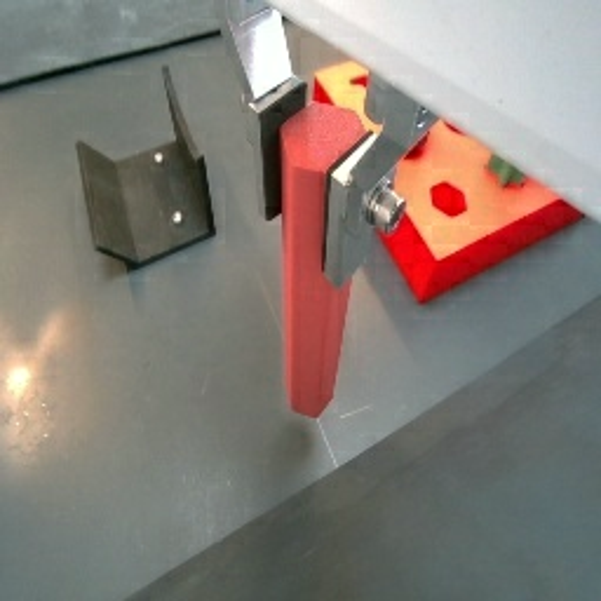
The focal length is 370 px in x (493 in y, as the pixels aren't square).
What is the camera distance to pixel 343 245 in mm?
130

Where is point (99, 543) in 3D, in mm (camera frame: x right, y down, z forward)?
(-133, 125, 249)

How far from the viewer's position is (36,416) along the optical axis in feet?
0.938

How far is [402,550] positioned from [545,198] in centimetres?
28.9

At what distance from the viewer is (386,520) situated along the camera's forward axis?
0.688 ft

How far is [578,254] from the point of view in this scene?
0.378 m

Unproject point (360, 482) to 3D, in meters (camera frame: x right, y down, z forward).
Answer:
(0.045, 0.092, 0.245)

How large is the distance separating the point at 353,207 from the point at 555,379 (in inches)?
9.23

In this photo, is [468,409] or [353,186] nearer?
[353,186]

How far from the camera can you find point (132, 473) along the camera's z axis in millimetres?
270

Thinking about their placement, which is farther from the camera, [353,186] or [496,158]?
[496,158]

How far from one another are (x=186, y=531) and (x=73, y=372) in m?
0.141

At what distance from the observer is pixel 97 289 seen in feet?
1.115

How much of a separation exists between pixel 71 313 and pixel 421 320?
1.043 feet

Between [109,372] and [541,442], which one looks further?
[109,372]

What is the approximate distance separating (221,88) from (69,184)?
0.688ft

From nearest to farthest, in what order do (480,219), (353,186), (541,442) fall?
(353,186) → (541,442) → (480,219)

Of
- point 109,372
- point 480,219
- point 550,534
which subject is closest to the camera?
point 550,534

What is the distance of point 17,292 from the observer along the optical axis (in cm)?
33.6

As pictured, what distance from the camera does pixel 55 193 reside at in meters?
0.393

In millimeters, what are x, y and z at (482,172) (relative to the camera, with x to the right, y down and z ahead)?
(182, -93, 351)

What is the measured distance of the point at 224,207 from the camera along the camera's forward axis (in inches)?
15.34

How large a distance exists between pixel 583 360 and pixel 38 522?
40.3cm
